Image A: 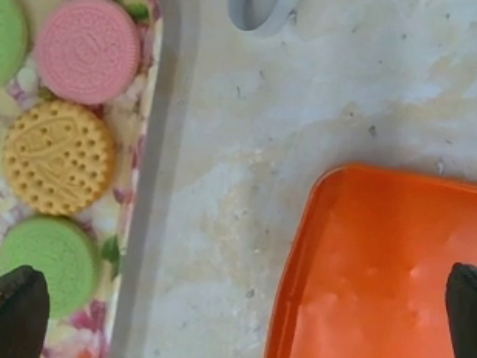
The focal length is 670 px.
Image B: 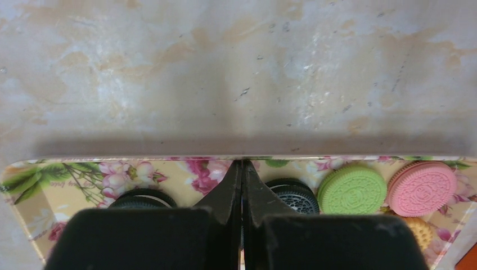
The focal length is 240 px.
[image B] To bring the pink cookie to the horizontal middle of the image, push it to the left.
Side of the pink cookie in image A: left.
